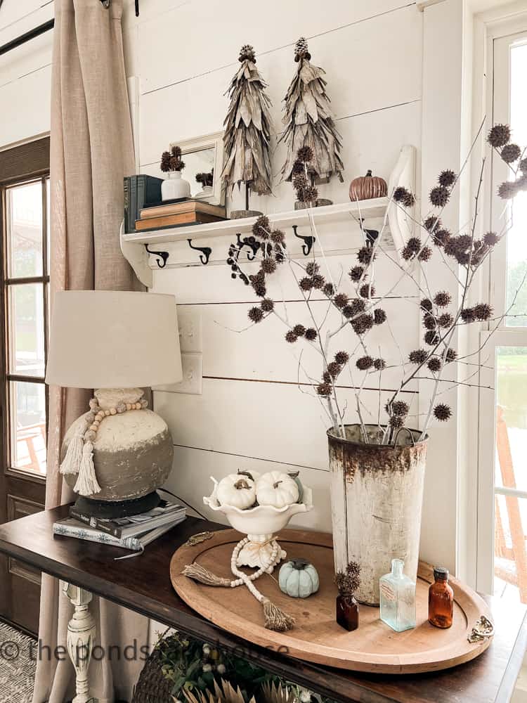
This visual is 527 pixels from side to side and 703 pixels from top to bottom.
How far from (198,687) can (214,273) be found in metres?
1.11

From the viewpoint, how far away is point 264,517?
3.85 ft

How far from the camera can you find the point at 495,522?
1.28 metres

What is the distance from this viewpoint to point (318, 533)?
1.38m

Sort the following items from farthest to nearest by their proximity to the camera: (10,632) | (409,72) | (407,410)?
(10,632), (409,72), (407,410)

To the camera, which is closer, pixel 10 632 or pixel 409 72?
pixel 409 72

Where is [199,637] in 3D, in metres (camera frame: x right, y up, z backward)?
(-0.12, -0.55, -1.02)

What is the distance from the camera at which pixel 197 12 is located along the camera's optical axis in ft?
5.26

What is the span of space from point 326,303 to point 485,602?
757mm

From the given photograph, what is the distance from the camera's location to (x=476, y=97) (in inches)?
49.1

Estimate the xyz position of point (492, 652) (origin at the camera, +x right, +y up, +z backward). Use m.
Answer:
(0.40, -0.52, -0.92)

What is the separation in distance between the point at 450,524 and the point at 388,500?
0.94 feet

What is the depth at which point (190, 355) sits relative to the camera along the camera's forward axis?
167 centimetres

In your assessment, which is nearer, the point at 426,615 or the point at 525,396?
the point at 426,615

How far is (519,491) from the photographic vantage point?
1.26 meters

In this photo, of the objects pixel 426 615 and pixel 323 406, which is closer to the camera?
pixel 426 615

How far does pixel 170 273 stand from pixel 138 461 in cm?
63

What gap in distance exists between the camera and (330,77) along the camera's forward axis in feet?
4.44

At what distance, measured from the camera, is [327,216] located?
1.25 metres

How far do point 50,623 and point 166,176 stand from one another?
1559 mm

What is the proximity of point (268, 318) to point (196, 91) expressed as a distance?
747 mm

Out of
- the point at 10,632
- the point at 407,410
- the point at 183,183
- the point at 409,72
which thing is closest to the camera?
the point at 407,410

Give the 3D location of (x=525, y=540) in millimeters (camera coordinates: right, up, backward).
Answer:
(625, -450, -1262)
